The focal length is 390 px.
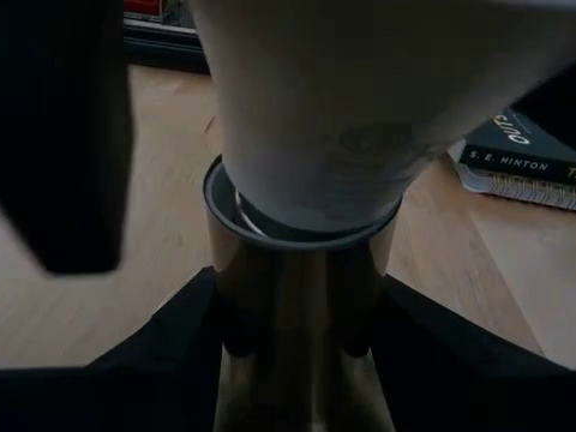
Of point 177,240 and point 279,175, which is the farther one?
point 177,240

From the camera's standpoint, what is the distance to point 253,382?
0.311 ft

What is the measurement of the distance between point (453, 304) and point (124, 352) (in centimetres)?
15.1

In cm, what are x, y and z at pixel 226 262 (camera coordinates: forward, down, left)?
(7.8, 0.9, 1.3)

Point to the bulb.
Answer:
(317, 120)

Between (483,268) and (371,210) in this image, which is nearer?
(371,210)

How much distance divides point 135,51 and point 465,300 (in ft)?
1.148

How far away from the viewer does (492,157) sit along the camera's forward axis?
25.3cm

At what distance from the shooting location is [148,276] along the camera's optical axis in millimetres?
157

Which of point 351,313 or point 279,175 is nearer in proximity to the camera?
point 279,175

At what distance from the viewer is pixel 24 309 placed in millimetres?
135

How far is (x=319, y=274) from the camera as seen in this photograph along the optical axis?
0.072 metres

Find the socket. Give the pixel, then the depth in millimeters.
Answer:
[294,313], 78 millimeters

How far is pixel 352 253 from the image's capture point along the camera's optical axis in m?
0.071

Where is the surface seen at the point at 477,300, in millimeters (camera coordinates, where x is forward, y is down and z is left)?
(178, 38, -84)

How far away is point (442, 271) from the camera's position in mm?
191

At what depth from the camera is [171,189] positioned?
21.0cm

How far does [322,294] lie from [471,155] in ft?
0.709
